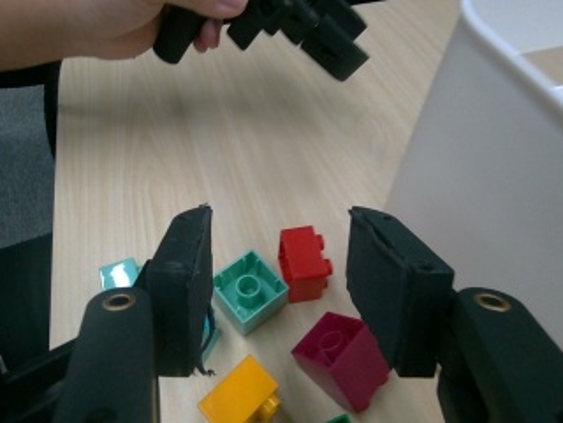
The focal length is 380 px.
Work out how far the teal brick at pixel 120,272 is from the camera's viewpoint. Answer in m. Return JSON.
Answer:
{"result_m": 0.193}
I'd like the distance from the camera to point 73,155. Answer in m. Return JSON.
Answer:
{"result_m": 0.282}
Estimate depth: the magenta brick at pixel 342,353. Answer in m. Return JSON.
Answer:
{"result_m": 0.177}
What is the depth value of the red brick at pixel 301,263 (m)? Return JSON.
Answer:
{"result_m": 0.205}
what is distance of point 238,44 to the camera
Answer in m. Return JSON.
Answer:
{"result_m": 0.248}
